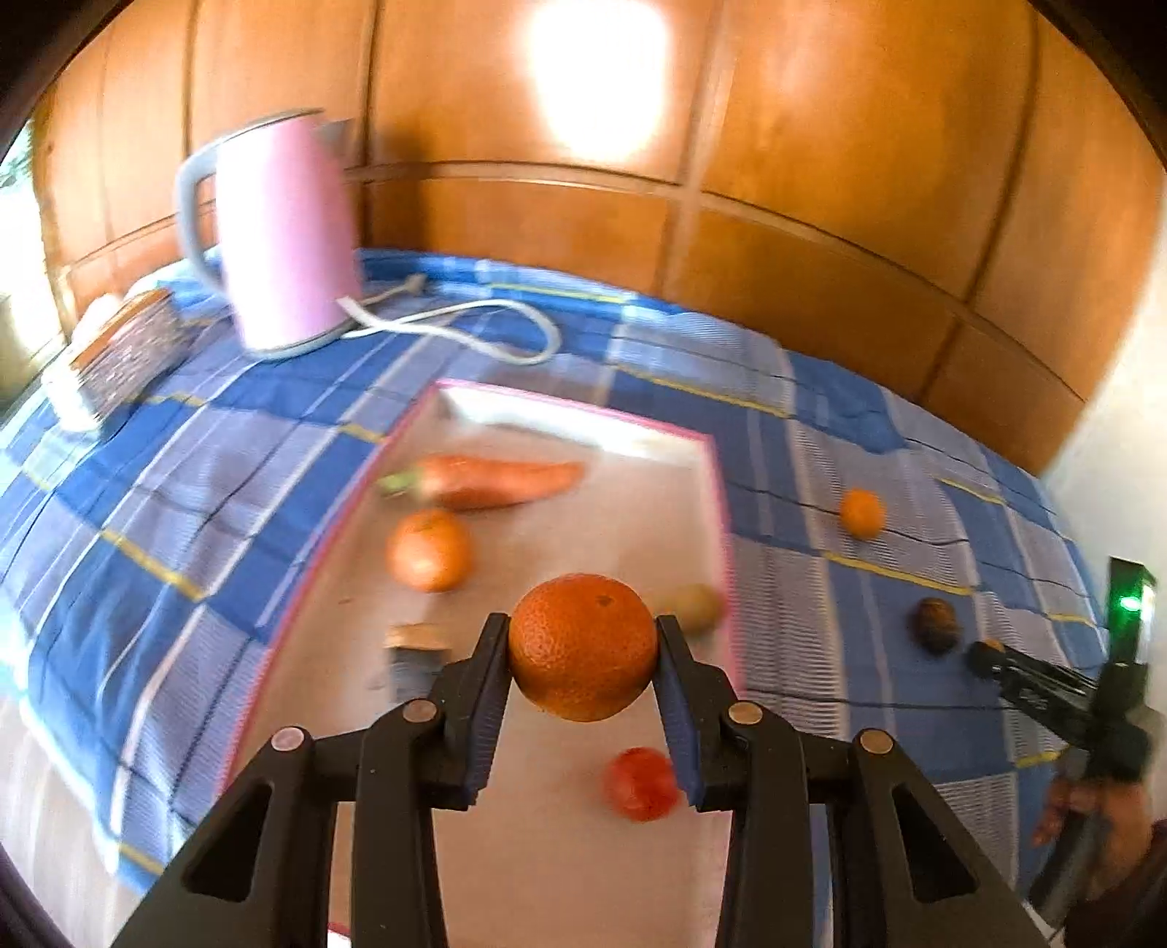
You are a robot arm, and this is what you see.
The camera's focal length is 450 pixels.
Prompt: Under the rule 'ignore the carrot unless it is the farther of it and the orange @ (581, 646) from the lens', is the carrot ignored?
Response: no

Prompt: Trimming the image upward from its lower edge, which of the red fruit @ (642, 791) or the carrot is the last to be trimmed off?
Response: the carrot

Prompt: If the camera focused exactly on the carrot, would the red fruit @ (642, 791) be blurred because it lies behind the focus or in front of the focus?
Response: in front of the focus

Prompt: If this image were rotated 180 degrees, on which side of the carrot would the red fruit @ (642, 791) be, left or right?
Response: left

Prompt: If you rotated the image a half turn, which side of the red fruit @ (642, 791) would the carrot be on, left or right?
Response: right

